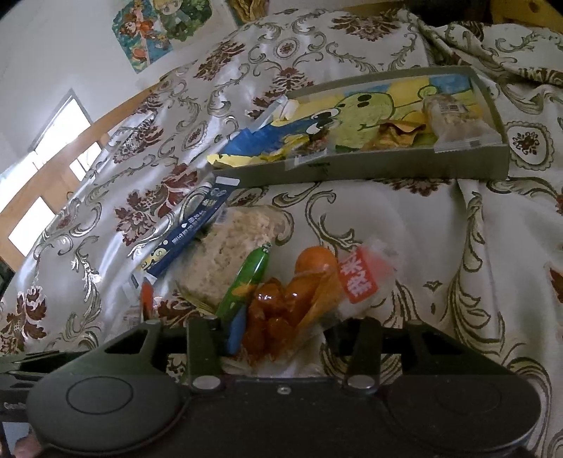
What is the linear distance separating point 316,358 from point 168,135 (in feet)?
1.862

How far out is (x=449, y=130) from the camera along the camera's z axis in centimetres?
17.3

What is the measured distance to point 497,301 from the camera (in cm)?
11.2

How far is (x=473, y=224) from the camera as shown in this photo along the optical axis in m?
0.141

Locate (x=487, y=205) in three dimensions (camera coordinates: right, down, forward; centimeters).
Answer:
(15.4, -2.9, 15.6)

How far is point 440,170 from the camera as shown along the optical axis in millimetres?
190

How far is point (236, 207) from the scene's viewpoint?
25.3 cm

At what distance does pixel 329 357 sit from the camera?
0.514ft

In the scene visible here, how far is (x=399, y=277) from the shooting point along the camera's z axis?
17.2cm

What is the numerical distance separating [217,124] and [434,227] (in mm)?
456

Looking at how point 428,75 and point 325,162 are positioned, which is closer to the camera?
point 325,162

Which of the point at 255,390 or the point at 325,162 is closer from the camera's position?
the point at 255,390

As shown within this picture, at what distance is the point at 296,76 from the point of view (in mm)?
477

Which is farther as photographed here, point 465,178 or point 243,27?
point 243,27

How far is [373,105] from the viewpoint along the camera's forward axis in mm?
350

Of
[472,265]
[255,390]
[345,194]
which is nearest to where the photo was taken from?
[255,390]

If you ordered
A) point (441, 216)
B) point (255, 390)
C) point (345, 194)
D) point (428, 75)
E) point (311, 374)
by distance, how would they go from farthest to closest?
point (428, 75) → point (345, 194) → point (441, 216) → point (311, 374) → point (255, 390)

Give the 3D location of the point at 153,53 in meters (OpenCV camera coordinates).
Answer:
(-0.617, -0.886, 0.881)

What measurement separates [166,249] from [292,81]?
0.431 m

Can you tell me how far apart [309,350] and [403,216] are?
0.124 meters

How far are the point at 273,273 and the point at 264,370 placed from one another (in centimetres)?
8.2

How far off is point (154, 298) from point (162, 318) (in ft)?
0.101

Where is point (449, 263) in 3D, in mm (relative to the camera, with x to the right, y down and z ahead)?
(114, 14, 156)
